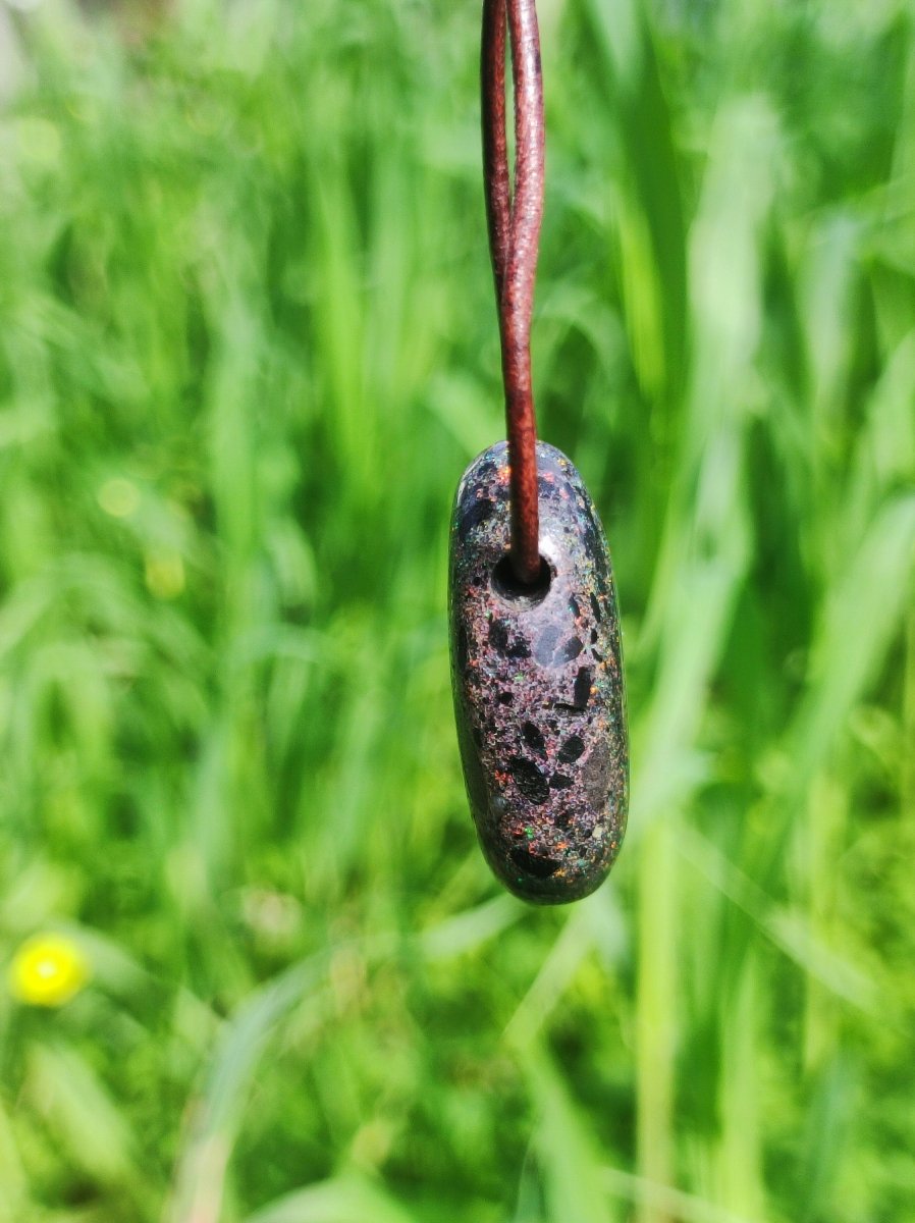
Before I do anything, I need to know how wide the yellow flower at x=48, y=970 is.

1 inch or so.

